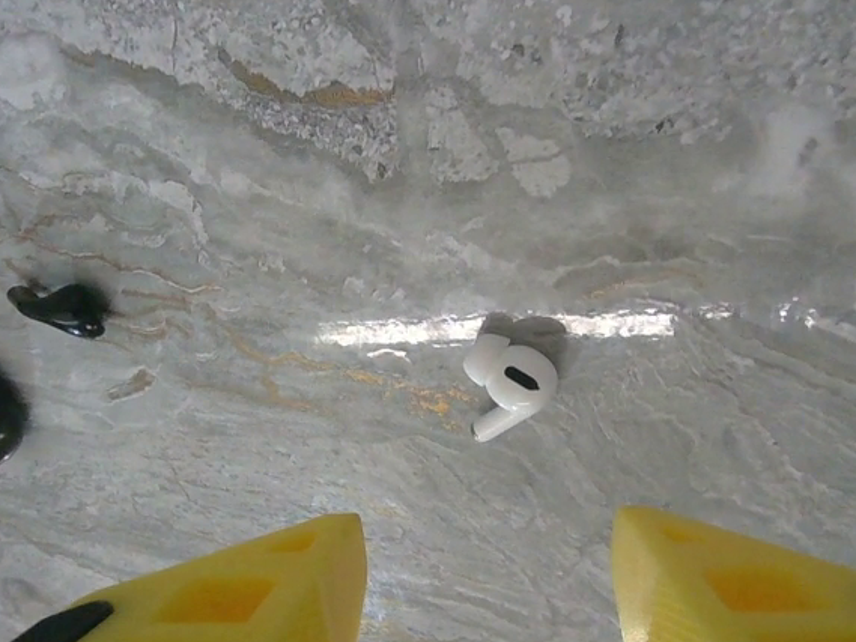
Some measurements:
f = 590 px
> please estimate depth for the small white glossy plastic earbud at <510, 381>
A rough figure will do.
The depth of the small white glossy plastic earbud at <510, 381> is 14 cm.
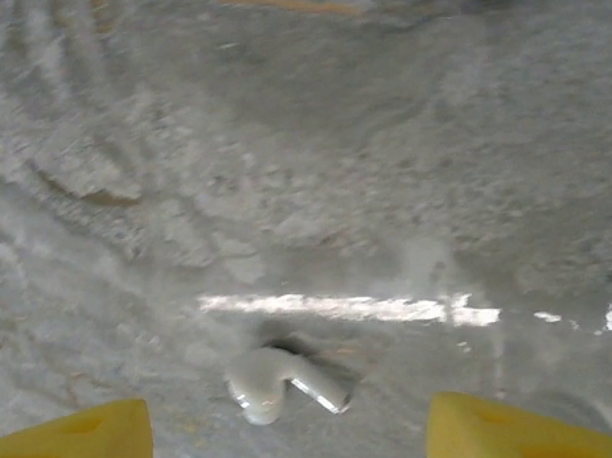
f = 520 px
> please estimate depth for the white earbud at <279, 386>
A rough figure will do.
The depth of the white earbud at <279, 386> is 14 cm.
